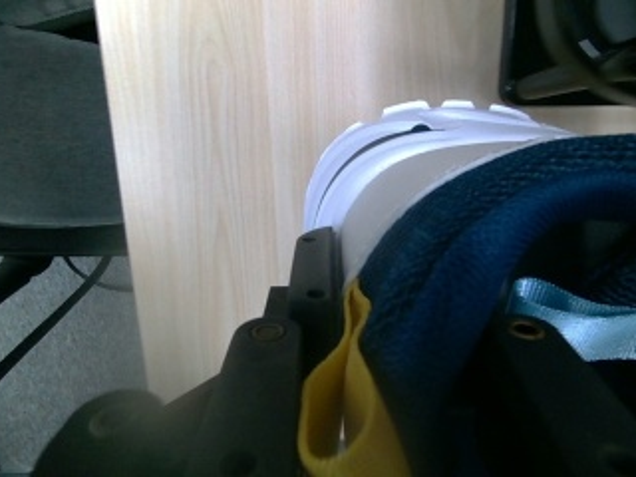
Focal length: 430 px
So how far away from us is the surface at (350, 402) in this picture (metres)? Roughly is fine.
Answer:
The depth is 0.07 metres.
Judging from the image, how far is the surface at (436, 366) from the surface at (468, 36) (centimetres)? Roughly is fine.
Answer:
26 centimetres or so.
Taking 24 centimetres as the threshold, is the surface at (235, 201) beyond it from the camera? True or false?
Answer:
True
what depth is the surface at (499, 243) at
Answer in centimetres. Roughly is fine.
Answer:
I'd say 7 centimetres.
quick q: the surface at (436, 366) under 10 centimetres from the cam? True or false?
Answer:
True
